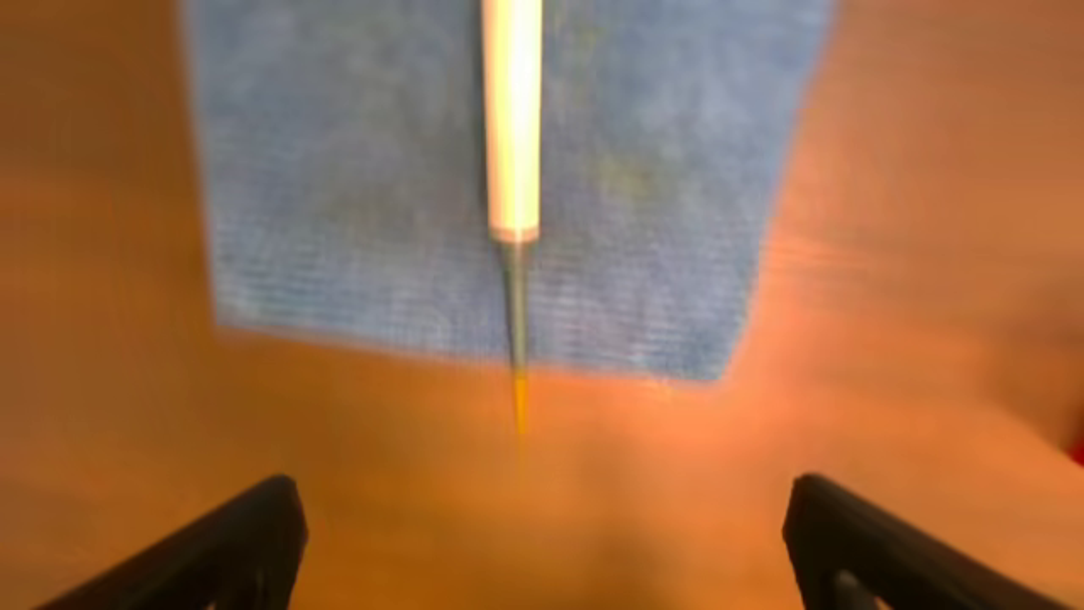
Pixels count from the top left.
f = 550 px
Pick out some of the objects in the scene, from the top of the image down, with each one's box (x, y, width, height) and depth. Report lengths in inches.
1. blue cloth: [185, 0, 645, 380]; 11.0 in
2. white handled screwdriver: [483, 0, 59, 434]; 9.2 in

